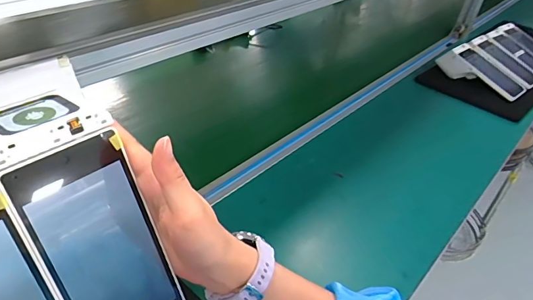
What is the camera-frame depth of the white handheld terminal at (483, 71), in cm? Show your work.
Opposite edges: (447, 52), (511, 101)
Physical size parallel to the image plane ≈ 20.6 cm
Size in pixels = sqrt((511 - 447)^2 + (101 - 52)^2) = 81 px
Focal length ≈ 410 px
Depth = focal length * physical size / size in pixels = 410 * 20.6 / 81 = 104.3 cm
